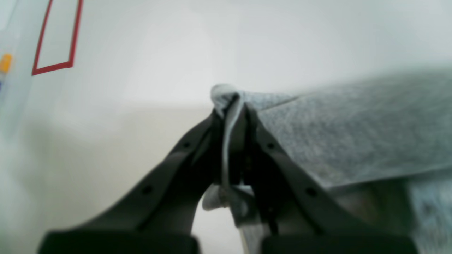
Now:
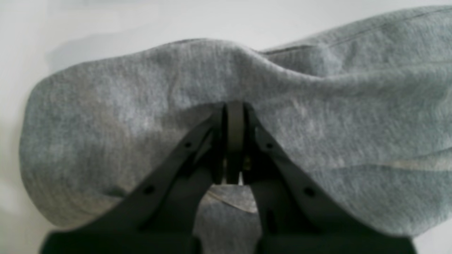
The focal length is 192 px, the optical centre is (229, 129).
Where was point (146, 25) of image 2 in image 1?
[270, 92]
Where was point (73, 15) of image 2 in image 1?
[222, 81]
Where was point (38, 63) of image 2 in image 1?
[196, 110]
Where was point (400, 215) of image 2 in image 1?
out of view
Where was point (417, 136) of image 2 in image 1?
out of view
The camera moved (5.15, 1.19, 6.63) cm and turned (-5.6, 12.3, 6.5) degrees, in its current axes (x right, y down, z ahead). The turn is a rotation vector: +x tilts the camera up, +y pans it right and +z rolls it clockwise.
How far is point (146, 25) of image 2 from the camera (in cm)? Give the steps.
Match in image 1: (270, 92)
Lens distortion: small
Corrected for the turn = (270, 92) rotated by (5.6, -12.3, -6.5) degrees = (223, 71)
Disparity in x = 223 - 146 = 77 px
Pixels from centre = 223 - 229 = -6 px
Depth = (focal length * move right - pixels from centre * move ahead) / disparity = (192 * 5.15 - (-6) * 6.63) / 77 = (988.8 - (-39.78)) / 77 = 1028.58 / 77 = 13.4 cm
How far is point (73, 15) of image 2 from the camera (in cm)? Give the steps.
Match in image 1: (222, 81)
Lens distortion: small
Corrected for the turn = (222, 81) rotated by (5.6, -12.3, -6.5) degrees = (172, 62)
Disparity in x = 172 - 73 = 99 px
Pixels from centre = 172 - 229 = -57 px
Depth = (focal length * move right - pixels from centre * move ahead) / disparity = (192 * 5.15 - (-57) * 6.63) / 99 = (988.8 - (-377.91)) / 99 = 1366.71 / 99 = 13.8 cm
